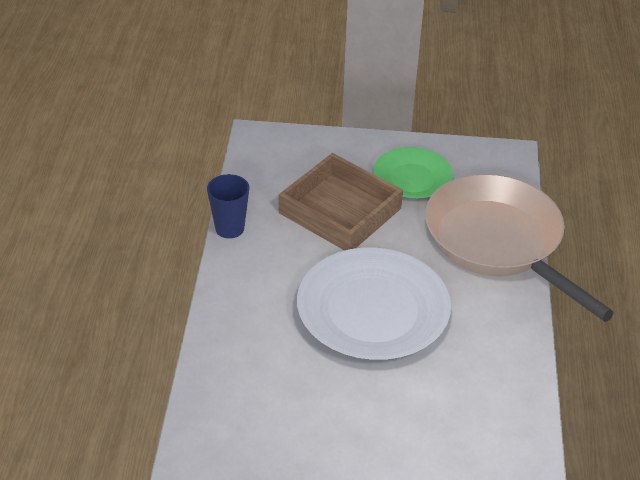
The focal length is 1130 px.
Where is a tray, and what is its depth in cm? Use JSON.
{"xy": [340, 202], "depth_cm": 204.2}
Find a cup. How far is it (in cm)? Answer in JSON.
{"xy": [228, 204], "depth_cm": 190.3}
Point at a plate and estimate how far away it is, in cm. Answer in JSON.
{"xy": [373, 303], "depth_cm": 186.1}
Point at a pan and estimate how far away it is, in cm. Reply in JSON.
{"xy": [502, 230], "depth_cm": 199.6}
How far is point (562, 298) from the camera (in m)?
3.047
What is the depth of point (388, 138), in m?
2.185
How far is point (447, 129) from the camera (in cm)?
357.2
